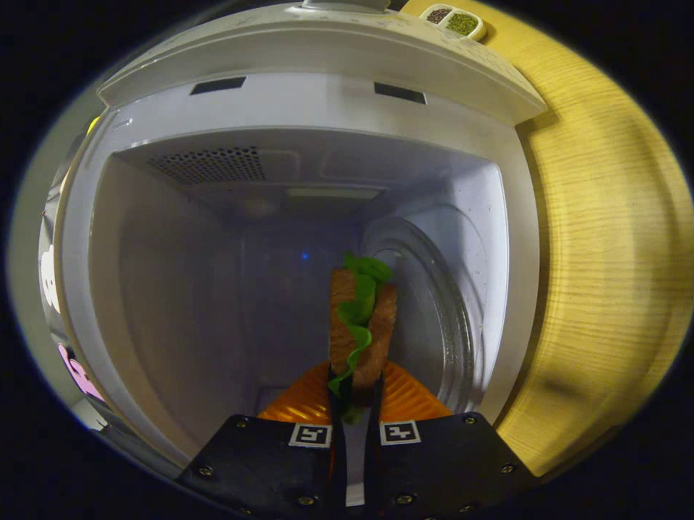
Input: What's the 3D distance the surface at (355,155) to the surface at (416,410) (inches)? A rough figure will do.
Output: 5 inches
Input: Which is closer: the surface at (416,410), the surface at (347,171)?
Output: the surface at (416,410)
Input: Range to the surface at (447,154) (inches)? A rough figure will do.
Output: 3 inches
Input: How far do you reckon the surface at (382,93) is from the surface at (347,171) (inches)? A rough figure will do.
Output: 2 inches
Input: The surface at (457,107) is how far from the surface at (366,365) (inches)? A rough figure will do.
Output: 6 inches
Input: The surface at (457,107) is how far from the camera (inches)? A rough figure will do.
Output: 3 inches
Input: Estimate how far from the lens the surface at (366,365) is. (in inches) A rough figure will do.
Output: 4 inches
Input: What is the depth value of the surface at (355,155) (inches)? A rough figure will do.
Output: 3 inches
